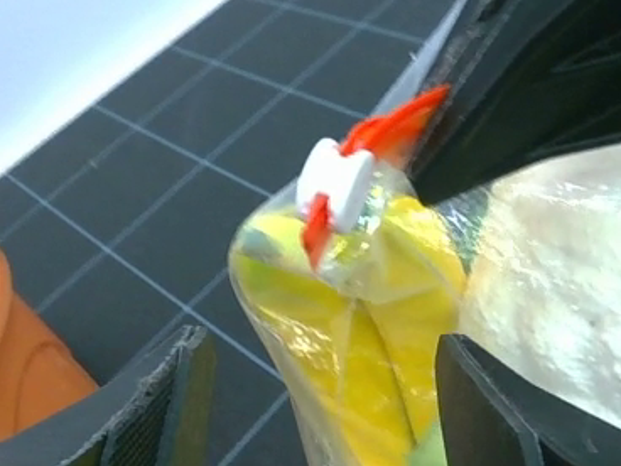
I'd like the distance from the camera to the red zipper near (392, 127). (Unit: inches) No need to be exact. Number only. 5
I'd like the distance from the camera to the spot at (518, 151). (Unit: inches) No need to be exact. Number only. 5
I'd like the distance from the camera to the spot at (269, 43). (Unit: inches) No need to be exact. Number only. 26
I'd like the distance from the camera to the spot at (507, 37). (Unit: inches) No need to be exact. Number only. 5
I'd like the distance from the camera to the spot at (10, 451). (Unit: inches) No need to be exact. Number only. 3
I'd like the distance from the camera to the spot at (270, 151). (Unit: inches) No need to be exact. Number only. 22
